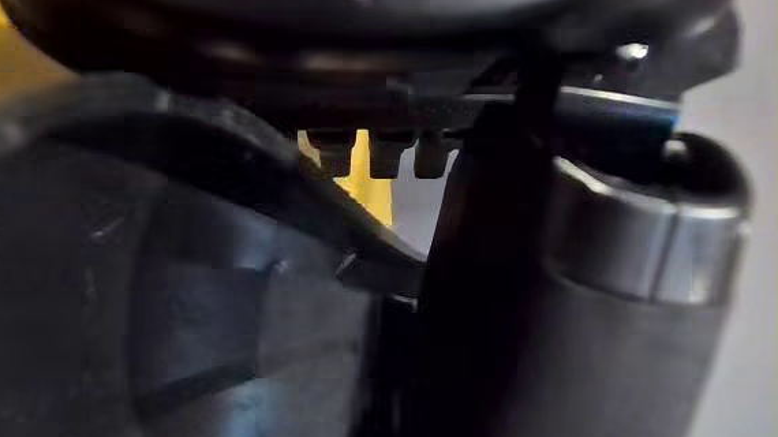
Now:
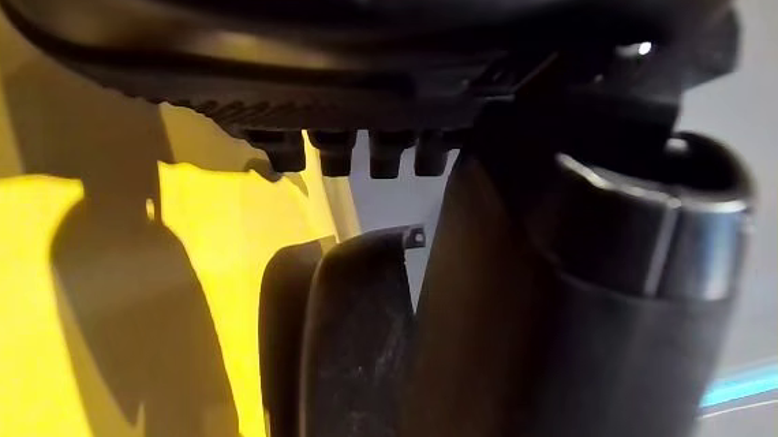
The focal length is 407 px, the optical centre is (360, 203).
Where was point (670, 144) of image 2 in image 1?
on the gripper
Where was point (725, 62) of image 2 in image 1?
on the gripper
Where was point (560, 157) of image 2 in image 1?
on the gripper
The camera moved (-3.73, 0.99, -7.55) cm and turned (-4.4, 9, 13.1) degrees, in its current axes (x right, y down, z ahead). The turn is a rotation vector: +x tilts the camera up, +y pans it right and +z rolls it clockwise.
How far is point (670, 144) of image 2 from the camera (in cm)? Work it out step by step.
In image 1: it moves with the camera, so can't triangulate
Depth ≈ 5.4 cm
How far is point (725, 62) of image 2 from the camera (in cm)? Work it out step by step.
In image 1: it moves with the camera, so can't triangulate
Depth ≈ 6.5 cm
